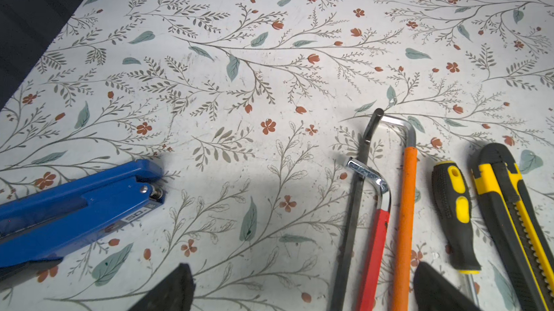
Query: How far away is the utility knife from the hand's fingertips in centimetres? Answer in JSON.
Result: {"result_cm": 20.5}
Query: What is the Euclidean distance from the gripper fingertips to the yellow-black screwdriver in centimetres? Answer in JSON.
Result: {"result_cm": 15.4}
